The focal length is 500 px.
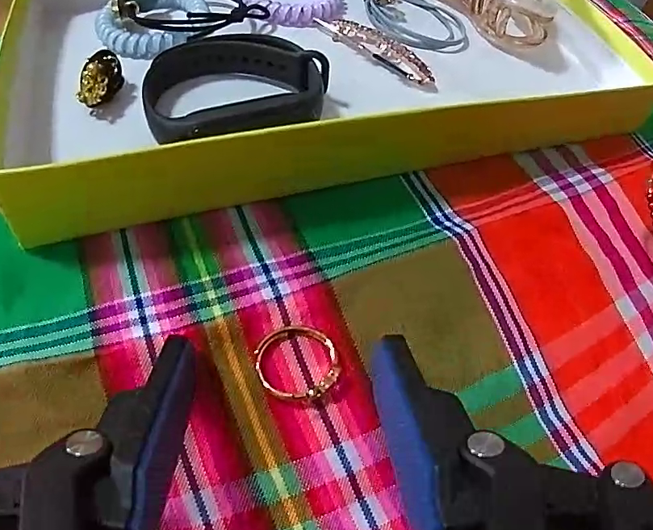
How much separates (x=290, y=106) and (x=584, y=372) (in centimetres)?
12.5

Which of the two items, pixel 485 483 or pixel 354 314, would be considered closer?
pixel 485 483

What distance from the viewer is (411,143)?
0.152 meters

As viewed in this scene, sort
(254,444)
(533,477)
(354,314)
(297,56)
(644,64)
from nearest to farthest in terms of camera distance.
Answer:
(533,477) → (254,444) → (354,314) → (297,56) → (644,64)

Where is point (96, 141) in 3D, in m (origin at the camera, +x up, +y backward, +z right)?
(0.042, -0.156, -0.080)

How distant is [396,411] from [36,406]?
88 mm

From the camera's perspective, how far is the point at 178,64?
169mm

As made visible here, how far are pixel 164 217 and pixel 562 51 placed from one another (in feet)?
0.752

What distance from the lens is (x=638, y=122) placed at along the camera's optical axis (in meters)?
0.199

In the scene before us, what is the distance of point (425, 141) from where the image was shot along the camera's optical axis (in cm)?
15.4

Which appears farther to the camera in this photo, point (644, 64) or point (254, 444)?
point (644, 64)

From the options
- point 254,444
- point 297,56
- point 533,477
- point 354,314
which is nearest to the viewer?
point 533,477

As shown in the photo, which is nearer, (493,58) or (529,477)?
(529,477)

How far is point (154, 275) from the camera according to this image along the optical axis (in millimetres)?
134

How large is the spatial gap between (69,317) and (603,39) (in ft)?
0.887

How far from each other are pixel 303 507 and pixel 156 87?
145 mm

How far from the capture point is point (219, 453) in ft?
0.371

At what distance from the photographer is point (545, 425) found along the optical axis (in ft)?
0.420

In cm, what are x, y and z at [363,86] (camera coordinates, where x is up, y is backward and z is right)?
(7.0, -18.8, 1.6)

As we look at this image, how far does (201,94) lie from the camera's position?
0.570 ft

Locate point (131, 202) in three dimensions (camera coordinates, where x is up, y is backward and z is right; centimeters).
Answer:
(1.7, -13.1, -5.4)

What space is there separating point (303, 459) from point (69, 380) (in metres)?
0.062

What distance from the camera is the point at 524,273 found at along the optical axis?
152mm
